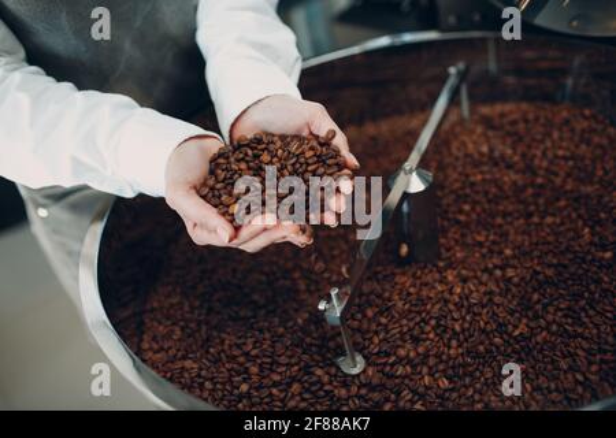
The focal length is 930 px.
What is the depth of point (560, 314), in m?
0.999
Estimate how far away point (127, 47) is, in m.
1.086
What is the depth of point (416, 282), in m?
1.056
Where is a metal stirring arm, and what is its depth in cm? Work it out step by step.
Position in the image: (382, 222)
Opposite edges: (338, 364), (459, 63)
Size in the image = sqrt((459 - 338)**2 + (364 - 63)**2) = 324 px
Real size ~ 34.5 cm
Depth = focal length * real size / size in the image = 930 * 34.5 / 324 = 99.0 cm
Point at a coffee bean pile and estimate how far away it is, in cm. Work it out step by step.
Position in the image: (268, 155)
Opposite edges: (200, 189), (337, 147)
Size in the image = sqrt((337 - 200)**2 + (189 - 147)**2) = 143 px
Real size ~ 14.7 cm
Depth = focal length * real size / size in the image = 930 * 14.7 / 143 = 95.6 cm
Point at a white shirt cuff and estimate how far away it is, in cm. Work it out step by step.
Position in the image: (245, 89)
Opposite edges: (214, 103), (284, 73)
Size in the image = sqrt((284 - 214)**2 + (103 - 73)**2) = 76 px
Real size ~ 8.6 cm
Depth = focal length * real size / size in the image = 930 * 8.6 / 76 = 105.2 cm
